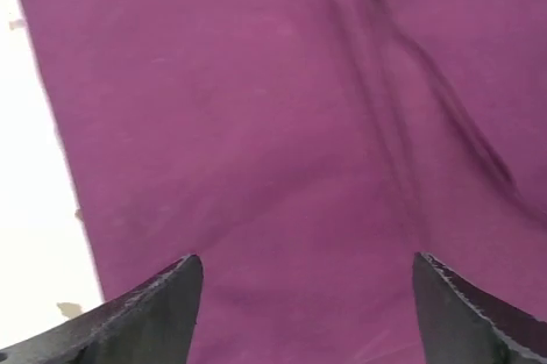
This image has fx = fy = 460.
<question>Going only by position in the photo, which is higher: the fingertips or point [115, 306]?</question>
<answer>the fingertips</answer>
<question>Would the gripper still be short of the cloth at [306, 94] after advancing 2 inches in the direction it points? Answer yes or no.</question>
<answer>yes</answer>
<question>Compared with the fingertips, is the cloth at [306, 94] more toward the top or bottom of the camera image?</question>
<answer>top</answer>
